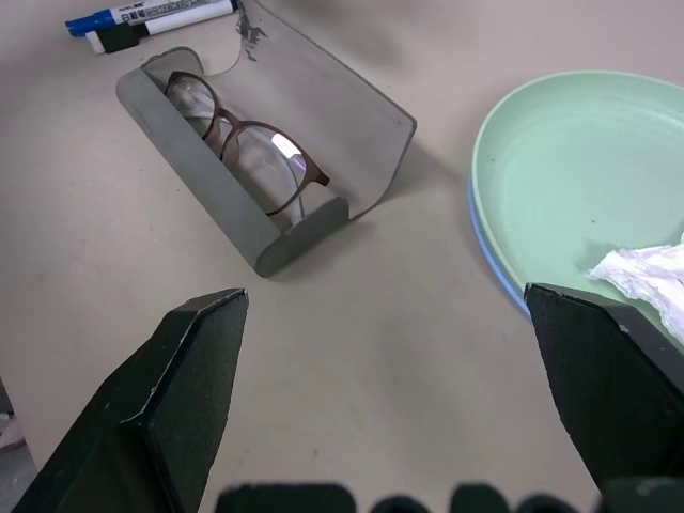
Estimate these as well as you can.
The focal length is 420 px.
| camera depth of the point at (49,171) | 25.6 cm |
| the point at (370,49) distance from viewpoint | 30.5 cm |
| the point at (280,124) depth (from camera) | 27.1 cm |
